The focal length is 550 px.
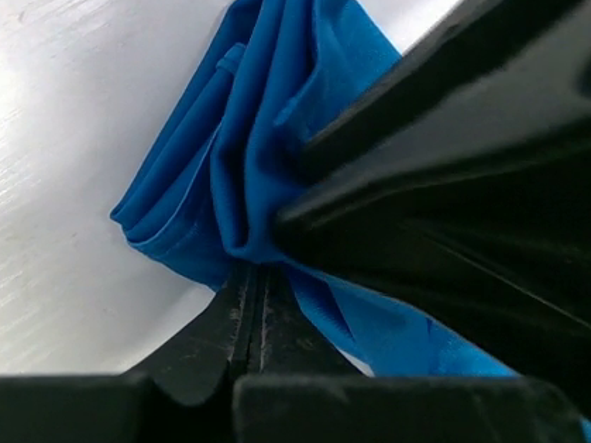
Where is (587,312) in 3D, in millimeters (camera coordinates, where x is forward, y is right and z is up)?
(69, 36, -11)

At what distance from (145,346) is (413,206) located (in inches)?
4.69

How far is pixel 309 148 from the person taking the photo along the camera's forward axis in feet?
0.393

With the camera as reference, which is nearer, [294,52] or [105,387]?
[105,387]

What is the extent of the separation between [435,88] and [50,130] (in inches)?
3.96

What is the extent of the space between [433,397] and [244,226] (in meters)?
0.095

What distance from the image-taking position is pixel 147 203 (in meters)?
0.142

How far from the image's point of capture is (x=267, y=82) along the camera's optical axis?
12.8 centimetres

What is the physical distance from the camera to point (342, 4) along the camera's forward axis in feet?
0.489

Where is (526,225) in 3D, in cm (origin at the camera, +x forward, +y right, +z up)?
(6.8, 2.8, 0.0)

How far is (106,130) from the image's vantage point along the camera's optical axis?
14.8cm

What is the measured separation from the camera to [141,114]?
15.1 centimetres

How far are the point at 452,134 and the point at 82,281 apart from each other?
0.123 m

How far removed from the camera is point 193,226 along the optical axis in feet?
0.440

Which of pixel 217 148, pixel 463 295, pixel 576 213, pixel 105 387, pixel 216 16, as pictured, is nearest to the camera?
pixel 105 387

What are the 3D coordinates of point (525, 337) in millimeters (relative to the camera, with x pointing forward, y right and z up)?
(88, 36, -18)

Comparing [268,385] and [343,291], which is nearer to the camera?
[268,385]

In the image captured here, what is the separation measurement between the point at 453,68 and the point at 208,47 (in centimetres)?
8.6

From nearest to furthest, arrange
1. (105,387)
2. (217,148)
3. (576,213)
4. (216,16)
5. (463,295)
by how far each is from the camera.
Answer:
1. (105,387)
2. (576,213)
3. (463,295)
4. (217,148)
5. (216,16)

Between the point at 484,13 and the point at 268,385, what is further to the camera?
the point at 484,13

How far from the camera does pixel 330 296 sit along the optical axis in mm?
144

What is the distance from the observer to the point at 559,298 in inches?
2.78

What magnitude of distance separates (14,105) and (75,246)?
0.132 feet
